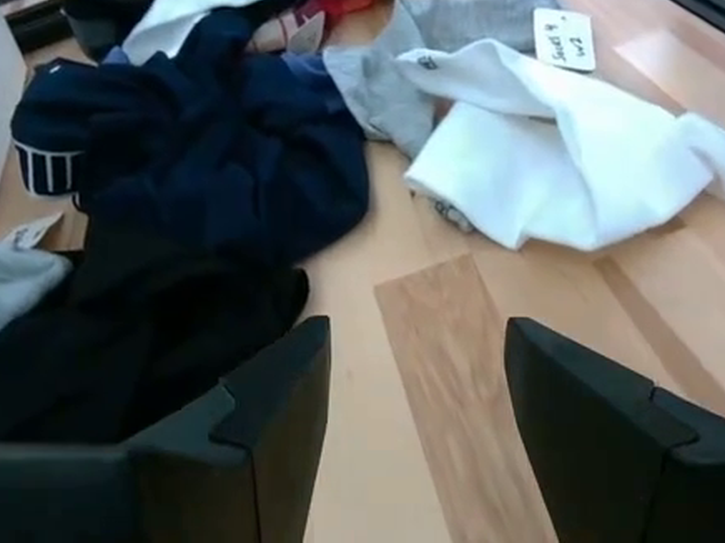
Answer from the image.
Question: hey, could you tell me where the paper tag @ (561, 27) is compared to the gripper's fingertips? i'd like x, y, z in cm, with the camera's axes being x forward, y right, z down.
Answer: (21.2, 10.3, -15.2)

